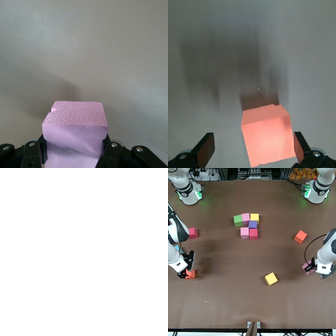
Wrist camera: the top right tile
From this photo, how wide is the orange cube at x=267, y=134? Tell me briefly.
The orange cube at x=267, y=134: about 63 mm.
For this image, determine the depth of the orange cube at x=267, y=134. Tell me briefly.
Looks like 175 mm.
